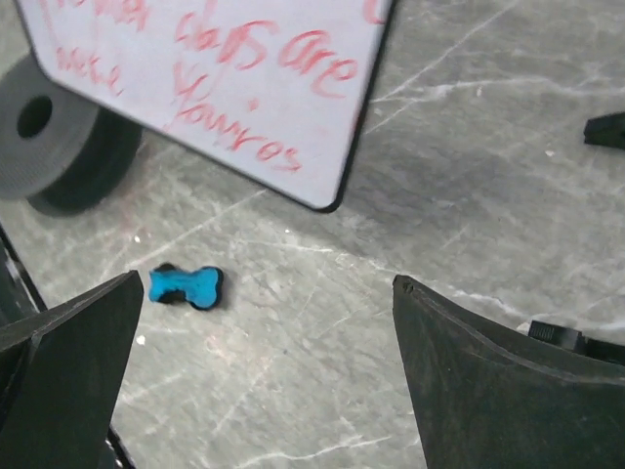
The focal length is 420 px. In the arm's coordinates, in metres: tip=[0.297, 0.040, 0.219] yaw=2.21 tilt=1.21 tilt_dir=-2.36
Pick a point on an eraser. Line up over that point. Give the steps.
Eraser: at (187, 287)
Where the gripper would land: (372, 331)
Gap right in the picture ≈ -0.159 m
Gap up in the picture ≈ 0.042 m
Picture right, in the arm's axes = (cos(yaw), sin(yaw)) = (cos(2.21), sin(2.21)) = (-0.597, 0.803)
Picture up, in the arm's axes = (-sin(yaw), cos(yaw)) = (-0.803, -0.597)
Move = gap right * picture right + gap up * picture up = -0.159 * (-0.597, 0.803) + 0.042 * (-0.803, -0.597) = (0.061, -0.153) m
Goal = tip + move = (0.297, 0.040) + (0.061, -0.153) = (0.358, -0.113) m
Distance to move = sqrt(0.061^2 + (-0.153)^2) = 0.165 m
Lined up already (within 0.02 m)? 0.165 >= 0.02, so no
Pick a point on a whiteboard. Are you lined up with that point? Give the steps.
Whiteboard: at (229, 69)
Where the gripper would land: (372, 331)
Gap right in the picture ≈ -0.051 m
Gap up in the picture ≈ 0.149 m
Picture right, in the arm's axes = (cos(yaw), sin(yaw)) = (cos(2.21), sin(2.21)) = (-0.597, 0.803)
Picture up, in the arm's axes = (-sin(yaw), cos(yaw)) = (-0.803, -0.597)
Move = gap right * picture right + gap up * picture up = -0.051 * (-0.597, 0.803) + 0.149 * (-0.803, -0.597) = (-0.089, -0.130) m
Goal = tip + move = (0.297, 0.040) + (-0.089, -0.130) = (0.208, -0.090) m
Distance to move = sqrt((-0.089)^2 + (-0.130)^2) = 0.158 m
Lined up (within 0.02 m)? 0.158 >= 0.02, so no
